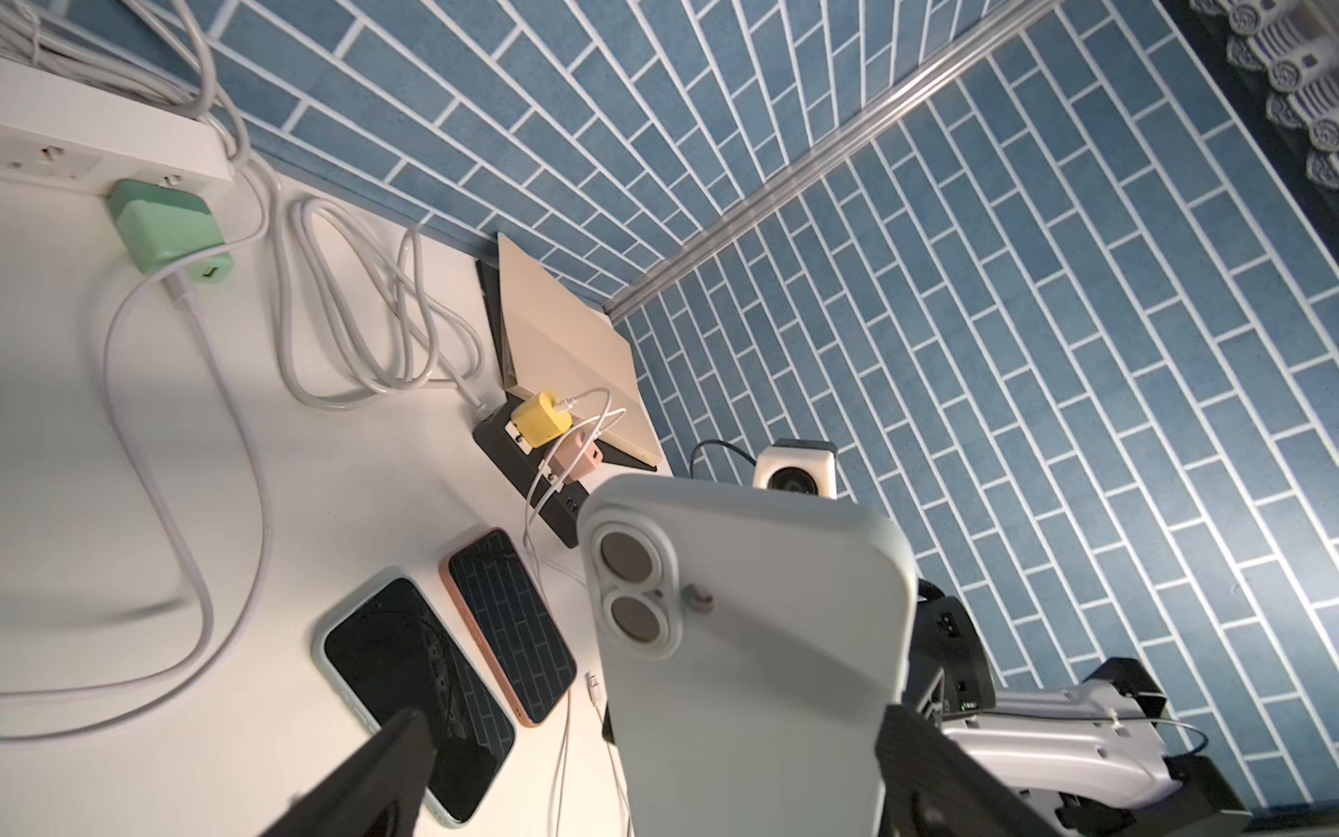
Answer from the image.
Please, the length of the pink-cased phone @ (511, 623), in cm? Just the number.
=> 14.4
What's the actual width across the pink-cased phone @ (511, 623), in cm? Just the number.
=> 6.2
Which has more distance from the camera: the mint-cased phone @ (413, 689) or the pink-cased phone @ (511, 623)?
=> pink-cased phone
